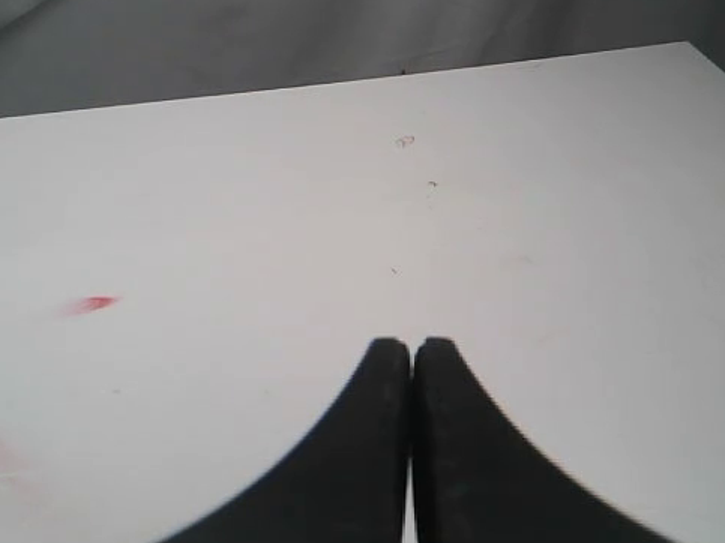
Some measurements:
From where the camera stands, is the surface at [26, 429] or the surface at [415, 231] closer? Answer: the surface at [26, 429]
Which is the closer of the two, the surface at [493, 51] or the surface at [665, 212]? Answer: the surface at [665, 212]
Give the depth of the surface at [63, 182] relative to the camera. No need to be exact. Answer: 57 cm
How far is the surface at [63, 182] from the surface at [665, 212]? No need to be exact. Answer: 43 cm
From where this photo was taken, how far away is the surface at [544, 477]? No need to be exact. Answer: 8 cm
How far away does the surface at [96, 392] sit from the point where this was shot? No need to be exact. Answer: 39 cm
